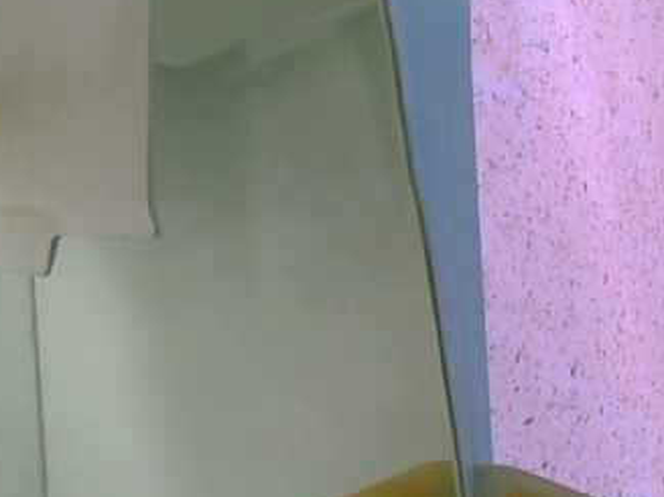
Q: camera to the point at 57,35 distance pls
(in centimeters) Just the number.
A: 8
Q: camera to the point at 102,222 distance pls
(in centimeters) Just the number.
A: 7
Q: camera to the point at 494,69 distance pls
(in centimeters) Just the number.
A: 26
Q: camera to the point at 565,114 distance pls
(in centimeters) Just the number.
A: 29
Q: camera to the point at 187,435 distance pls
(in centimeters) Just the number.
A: 15
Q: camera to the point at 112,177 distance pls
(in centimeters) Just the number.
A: 7
